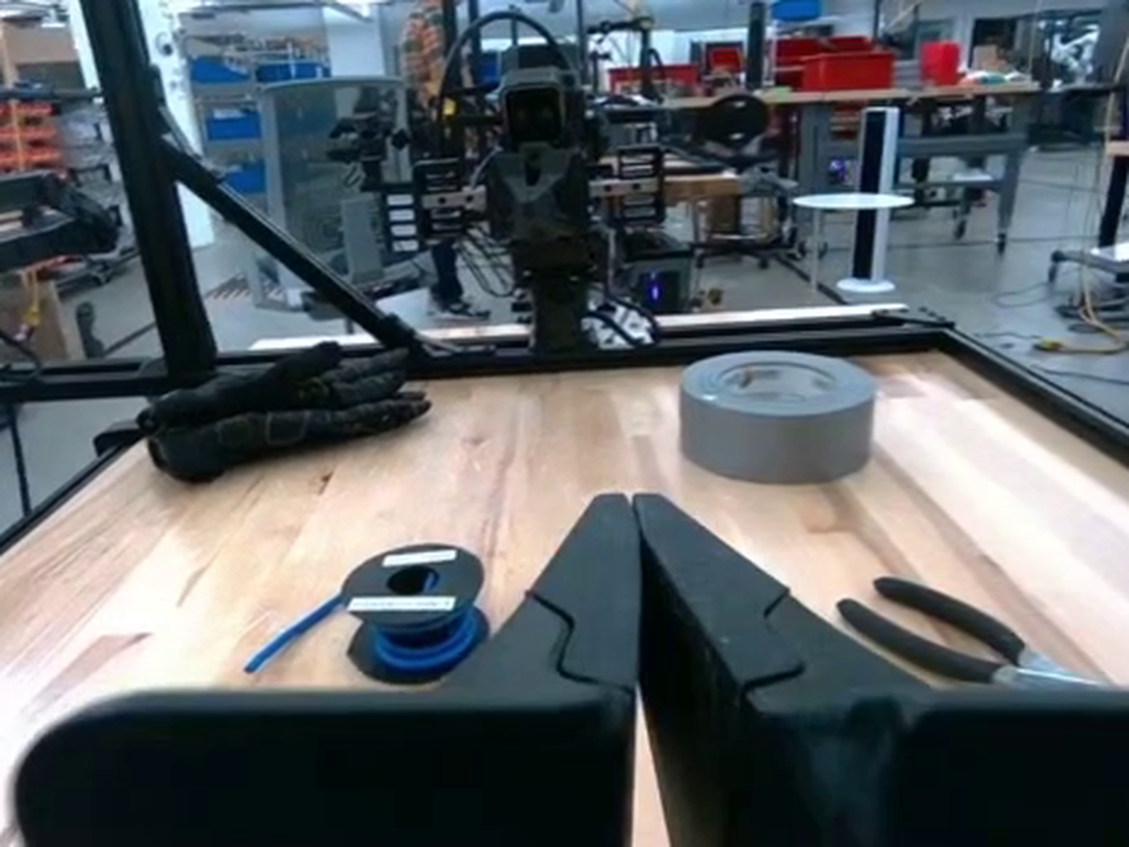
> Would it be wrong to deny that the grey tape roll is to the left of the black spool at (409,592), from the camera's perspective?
No
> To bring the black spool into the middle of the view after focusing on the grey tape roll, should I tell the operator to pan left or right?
Left
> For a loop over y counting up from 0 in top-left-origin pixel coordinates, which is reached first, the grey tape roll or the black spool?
The grey tape roll
